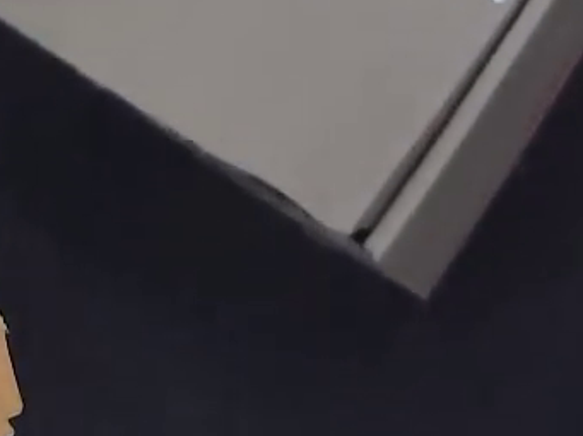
The z-distance from the camera to the point at 320,132 is 0.266 metres.
Of the point at 570,16 and the point at 151,414, the one farther from the camera is the point at 151,414.
In this image, the depth of the point at 315,370 is roughly 0.344 metres.
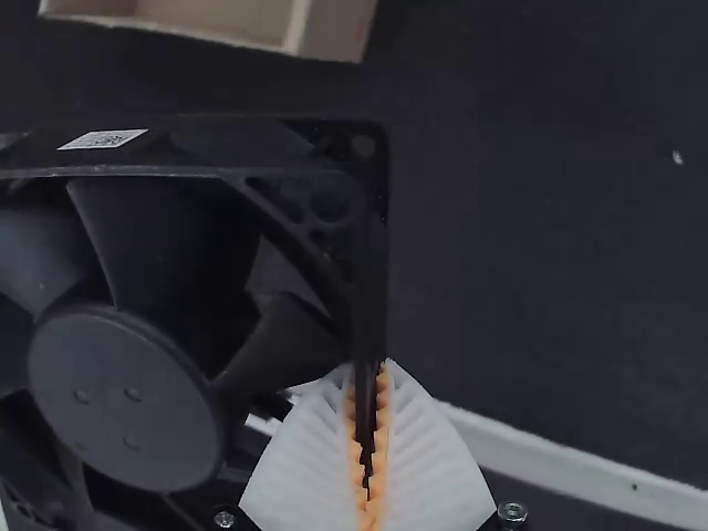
The z-distance from the camera to the point at 512,345 is 0.338 metres.
Of the point at 395,394 and the point at 686,439, the one farther from the camera is the point at 686,439.
In this image, the depth of the point at 430,261 is roughly 0.340 metres.
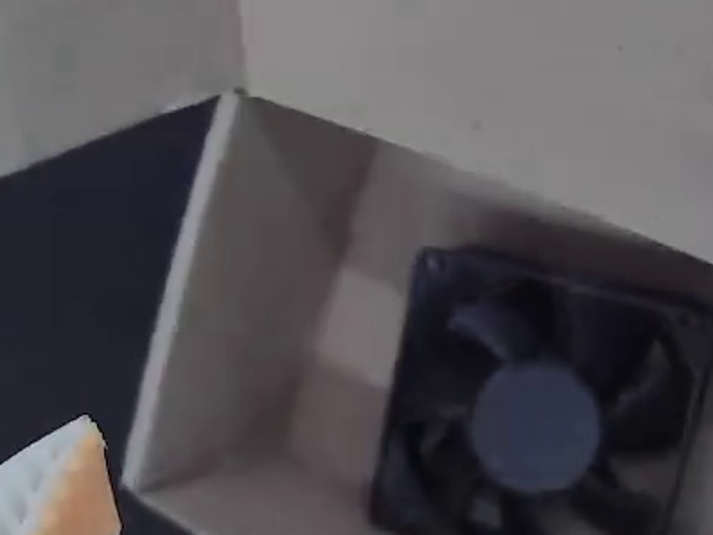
The z-distance from the camera to the point at 101,340 is 0.401 metres.
Of the point at 616,144 and the point at 597,342, the one farther from the camera is the point at 597,342.
In this image, the depth of the point at 629,338 is roughly 0.278 metres.
